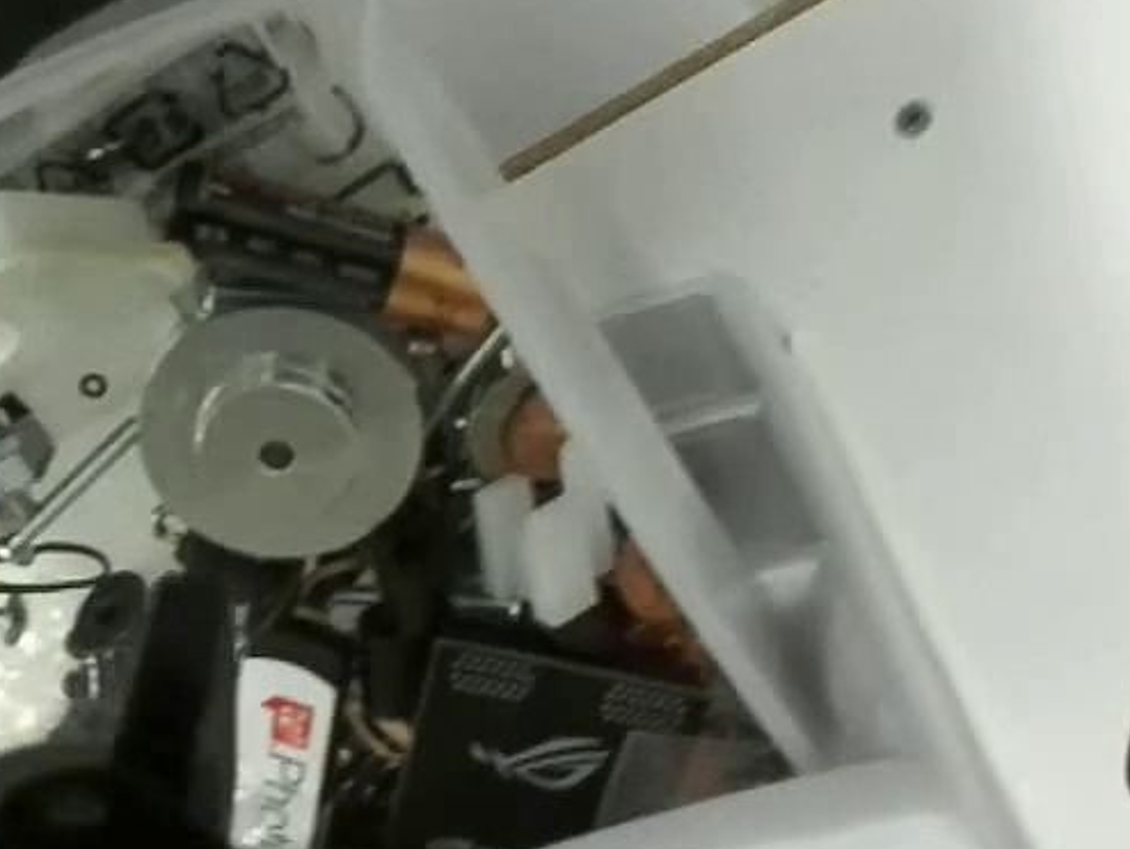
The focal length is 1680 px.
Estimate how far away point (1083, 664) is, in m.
0.44
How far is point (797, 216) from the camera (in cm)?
36.8
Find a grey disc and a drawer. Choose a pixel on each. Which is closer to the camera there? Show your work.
Grey disc: pixel (280, 435), depth ≈ 25.1 cm
Drawer: pixel (634, 472), depth ≈ 22.5 cm
Comparison: 22.5 < 25.1
Answer: drawer
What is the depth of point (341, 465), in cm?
25.3
